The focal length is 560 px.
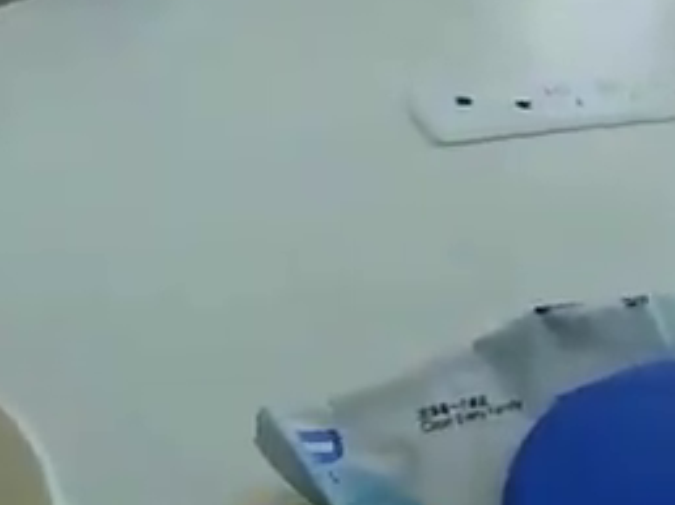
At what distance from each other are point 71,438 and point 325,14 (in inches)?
14.64

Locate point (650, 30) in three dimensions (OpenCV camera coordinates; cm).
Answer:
(26.7, -19.8, 39.9)

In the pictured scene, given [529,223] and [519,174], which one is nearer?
[529,223]

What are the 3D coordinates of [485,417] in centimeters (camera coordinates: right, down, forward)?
(3.9, 4.4, 14.0)

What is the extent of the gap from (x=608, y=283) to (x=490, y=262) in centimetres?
4.8

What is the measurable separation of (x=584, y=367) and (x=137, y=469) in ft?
0.459

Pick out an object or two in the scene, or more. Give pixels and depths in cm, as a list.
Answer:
- white power strip (603, 108): 29.4 cm
- silver wet-wipe packet (652, 482): 12.0 cm
- white table (207, 168): 26.7 cm

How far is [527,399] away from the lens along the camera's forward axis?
0.144 m

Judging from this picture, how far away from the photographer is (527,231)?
0.720ft

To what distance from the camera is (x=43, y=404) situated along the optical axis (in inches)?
6.81

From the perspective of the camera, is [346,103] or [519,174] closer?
[519,174]

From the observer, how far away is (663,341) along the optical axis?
0.156 m

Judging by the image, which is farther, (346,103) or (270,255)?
(346,103)

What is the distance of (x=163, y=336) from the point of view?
7.58 inches

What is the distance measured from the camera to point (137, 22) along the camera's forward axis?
46.3cm

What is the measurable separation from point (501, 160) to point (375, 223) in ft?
0.251

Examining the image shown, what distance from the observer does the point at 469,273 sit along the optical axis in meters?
0.205

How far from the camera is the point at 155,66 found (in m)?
0.375
